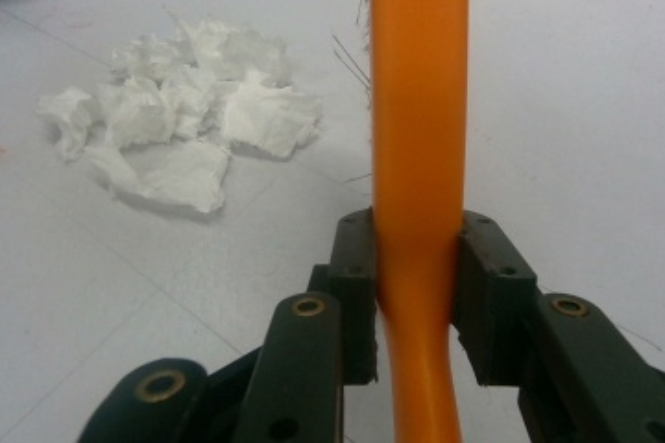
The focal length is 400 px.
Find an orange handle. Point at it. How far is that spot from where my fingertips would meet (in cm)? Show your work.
Where the fingertips would meet: pixel (409, 252), depth ≈ 11.2 cm
Orange handle: pixel (418, 26), depth ≈ 8.4 cm
Ahead = object depth − fingertip depth = 8.4 − 11.2 = -2.8 cm
Right of the fingertips ≈ 0.0 cm
Down from the fingertips ≈ -4.9 cm
Total distance = √(ahead² + right² + down²) = √((-2.8)² + 0.0² + (-4.9)²) = 5.6 cm
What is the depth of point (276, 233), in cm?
19.1
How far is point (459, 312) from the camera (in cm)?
9.4
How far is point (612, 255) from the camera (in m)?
0.18
